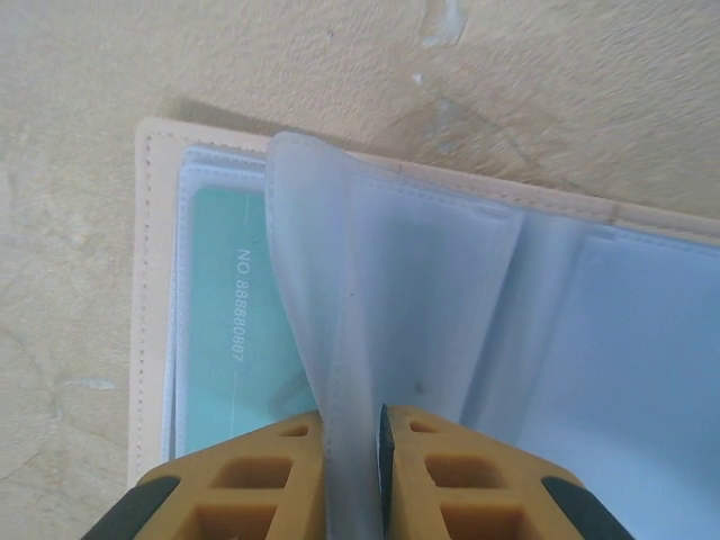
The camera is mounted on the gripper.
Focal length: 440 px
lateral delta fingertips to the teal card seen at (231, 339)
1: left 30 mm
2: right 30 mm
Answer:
1
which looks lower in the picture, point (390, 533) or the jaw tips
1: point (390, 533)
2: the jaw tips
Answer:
1
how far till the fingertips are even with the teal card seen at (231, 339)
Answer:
15 mm
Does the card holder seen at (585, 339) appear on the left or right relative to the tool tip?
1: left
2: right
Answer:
2
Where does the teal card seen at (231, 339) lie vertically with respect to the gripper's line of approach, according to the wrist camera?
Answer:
up 12 mm
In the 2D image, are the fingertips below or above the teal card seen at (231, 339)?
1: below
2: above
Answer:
1
